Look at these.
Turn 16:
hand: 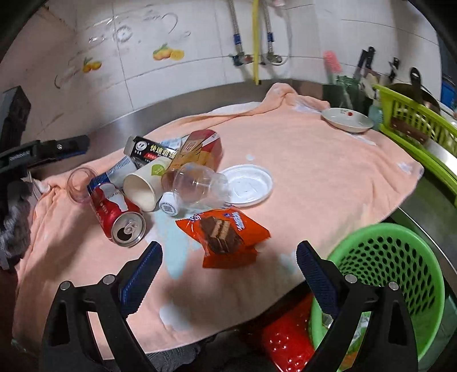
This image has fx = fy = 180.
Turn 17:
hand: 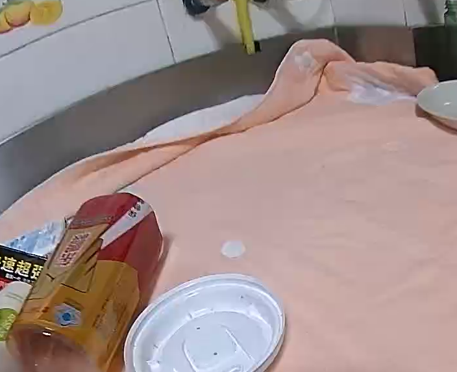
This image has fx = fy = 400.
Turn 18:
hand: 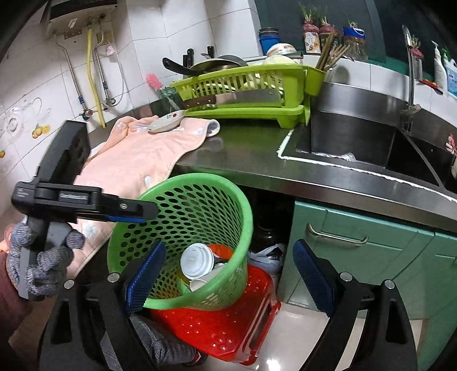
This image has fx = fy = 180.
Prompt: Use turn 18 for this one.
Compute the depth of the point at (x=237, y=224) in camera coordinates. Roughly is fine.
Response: 340 mm

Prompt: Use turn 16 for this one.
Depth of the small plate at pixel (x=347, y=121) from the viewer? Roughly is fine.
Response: 436 mm

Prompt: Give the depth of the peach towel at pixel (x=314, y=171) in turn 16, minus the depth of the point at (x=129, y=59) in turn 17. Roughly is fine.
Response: -258 mm

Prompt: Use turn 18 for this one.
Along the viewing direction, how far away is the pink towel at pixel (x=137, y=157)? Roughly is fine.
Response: 445 mm

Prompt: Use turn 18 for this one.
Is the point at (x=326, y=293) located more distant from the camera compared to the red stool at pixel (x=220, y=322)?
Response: No

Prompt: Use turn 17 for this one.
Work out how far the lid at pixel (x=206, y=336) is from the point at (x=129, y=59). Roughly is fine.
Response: 443 mm

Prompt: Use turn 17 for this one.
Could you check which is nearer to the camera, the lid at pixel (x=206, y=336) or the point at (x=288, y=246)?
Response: The lid at pixel (x=206, y=336)

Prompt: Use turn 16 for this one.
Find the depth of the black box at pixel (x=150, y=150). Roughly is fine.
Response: 313 mm

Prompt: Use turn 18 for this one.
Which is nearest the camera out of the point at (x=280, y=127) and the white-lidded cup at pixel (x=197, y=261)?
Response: The white-lidded cup at pixel (x=197, y=261)

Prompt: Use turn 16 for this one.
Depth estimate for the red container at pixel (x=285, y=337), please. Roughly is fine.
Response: 302 mm

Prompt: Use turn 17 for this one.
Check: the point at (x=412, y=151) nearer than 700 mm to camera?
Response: Yes

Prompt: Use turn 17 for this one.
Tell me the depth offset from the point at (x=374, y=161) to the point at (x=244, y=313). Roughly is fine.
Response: -157 mm

